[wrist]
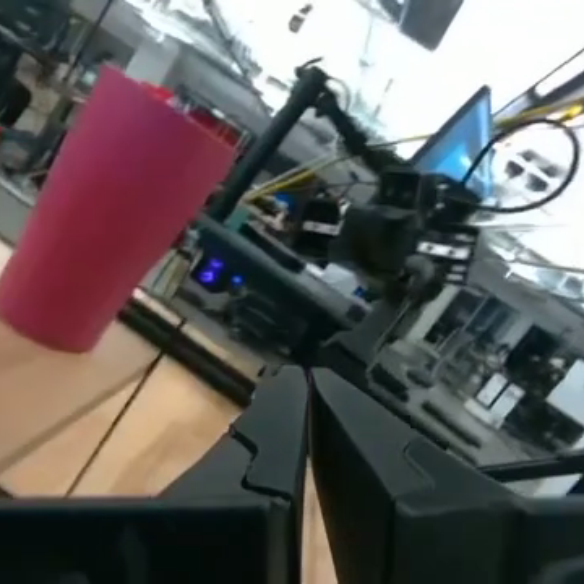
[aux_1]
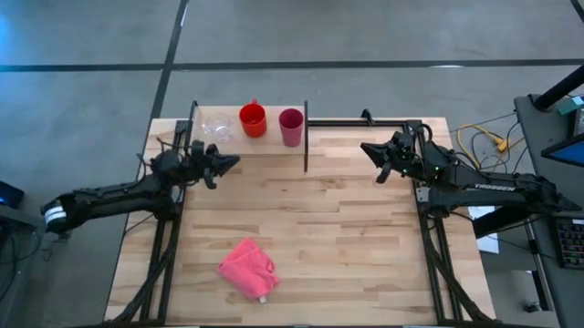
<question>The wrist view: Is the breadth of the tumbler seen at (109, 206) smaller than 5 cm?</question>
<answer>No</answer>
